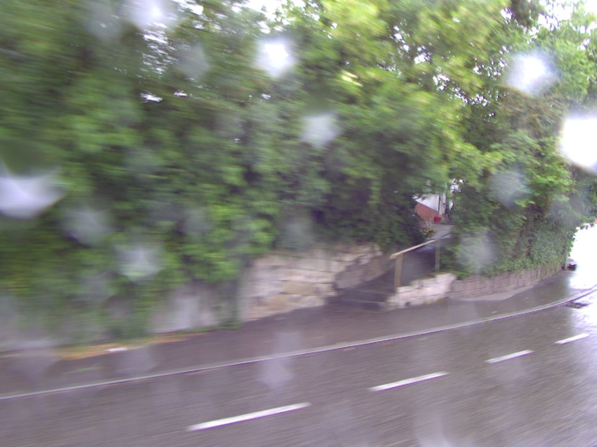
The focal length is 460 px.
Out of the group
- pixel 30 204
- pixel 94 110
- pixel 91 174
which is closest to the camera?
pixel 94 110

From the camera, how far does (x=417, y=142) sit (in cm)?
797

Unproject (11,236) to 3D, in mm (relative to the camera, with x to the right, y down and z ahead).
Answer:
(-3583, 153, 5565)

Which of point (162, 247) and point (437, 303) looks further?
point (437, 303)

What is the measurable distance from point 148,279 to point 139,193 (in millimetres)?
1263

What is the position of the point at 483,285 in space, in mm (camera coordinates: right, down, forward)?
(4885, 1584, 12198)

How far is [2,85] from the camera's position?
202 inches

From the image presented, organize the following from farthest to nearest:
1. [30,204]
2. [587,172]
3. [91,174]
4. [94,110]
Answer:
[587,172], [91,174], [30,204], [94,110]

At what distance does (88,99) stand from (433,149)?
5.60 meters

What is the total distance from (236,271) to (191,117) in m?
2.49

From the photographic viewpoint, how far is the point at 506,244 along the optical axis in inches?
500

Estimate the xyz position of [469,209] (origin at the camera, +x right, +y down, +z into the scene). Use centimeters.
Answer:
(407, -31, 1106)

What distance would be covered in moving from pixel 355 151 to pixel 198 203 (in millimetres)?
2972

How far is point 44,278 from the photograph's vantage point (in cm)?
575

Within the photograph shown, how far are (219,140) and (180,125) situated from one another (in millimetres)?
602

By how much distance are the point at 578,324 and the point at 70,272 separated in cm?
834

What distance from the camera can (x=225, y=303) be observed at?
735 cm

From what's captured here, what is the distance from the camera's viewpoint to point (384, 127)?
310 inches

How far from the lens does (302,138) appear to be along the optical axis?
26.2ft

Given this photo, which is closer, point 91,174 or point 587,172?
point 91,174

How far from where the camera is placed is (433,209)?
89.2 feet

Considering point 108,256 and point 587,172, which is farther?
point 587,172

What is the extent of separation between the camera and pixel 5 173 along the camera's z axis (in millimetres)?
5356
